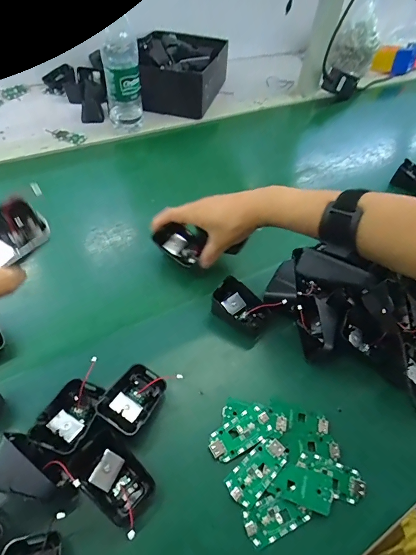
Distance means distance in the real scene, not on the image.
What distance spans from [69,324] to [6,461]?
8.08 inches

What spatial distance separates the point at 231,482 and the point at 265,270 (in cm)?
27.9

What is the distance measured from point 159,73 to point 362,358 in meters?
0.667

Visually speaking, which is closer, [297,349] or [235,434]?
[235,434]

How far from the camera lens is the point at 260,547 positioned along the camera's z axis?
29.8 cm

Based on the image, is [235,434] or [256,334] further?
[256,334]

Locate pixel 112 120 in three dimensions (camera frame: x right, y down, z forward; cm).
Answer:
(-18.7, -30.7, 68.5)

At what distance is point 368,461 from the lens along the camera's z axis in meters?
0.341

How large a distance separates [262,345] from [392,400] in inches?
5.79

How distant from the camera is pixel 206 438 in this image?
1.130 feet

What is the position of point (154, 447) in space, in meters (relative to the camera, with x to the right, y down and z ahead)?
(-0.052, 0.163, 0.336)

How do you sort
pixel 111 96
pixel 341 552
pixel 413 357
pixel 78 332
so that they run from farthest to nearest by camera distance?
pixel 111 96 > pixel 78 332 > pixel 413 357 > pixel 341 552

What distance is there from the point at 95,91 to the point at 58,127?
132 millimetres

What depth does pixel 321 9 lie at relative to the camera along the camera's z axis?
2.531 ft

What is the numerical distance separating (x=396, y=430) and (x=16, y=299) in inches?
18.29

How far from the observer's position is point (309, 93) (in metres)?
0.871

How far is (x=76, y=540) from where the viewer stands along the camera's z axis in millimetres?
287

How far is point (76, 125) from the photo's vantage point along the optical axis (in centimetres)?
68.9

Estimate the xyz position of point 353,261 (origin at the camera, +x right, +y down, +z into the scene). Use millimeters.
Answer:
(142, -15, 343)

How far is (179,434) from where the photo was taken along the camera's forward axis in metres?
0.345

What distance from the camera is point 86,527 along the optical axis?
292 millimetres

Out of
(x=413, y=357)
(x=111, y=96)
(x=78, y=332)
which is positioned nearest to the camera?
(x=413, y=357)

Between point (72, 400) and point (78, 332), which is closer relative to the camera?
point (72, 400)
